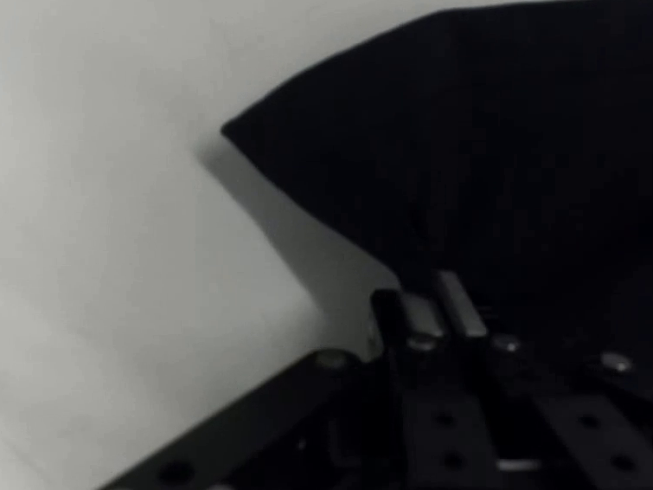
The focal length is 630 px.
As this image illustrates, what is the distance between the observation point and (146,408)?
0.189 m

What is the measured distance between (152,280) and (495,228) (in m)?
0.095

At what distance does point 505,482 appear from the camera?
8.7cm

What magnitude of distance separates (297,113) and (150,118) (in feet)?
0.126

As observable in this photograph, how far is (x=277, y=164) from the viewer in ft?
0.547

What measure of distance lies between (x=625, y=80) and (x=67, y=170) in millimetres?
148

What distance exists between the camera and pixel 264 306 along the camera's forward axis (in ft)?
0.609

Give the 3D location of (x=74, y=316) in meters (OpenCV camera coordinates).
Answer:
(-0.071, 0.020, 0.176)

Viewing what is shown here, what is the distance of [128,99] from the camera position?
0.529ft

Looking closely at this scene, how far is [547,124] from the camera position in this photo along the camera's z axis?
169 millimetres

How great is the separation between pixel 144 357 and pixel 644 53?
0.526 ft

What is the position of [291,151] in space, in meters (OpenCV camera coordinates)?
(-0.009, -0.024, 0.166)

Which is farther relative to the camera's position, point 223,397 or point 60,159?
point 223,397

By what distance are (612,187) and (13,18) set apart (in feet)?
0.519

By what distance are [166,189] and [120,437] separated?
0.078 m

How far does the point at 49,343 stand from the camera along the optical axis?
177 mm

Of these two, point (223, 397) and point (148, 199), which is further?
point (223, 397)

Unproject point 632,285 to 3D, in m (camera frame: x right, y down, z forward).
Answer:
(0.083, 0.011, 0.174)

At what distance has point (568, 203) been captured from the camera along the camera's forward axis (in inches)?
6.75

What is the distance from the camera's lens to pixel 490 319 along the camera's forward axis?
14.8 centimetres
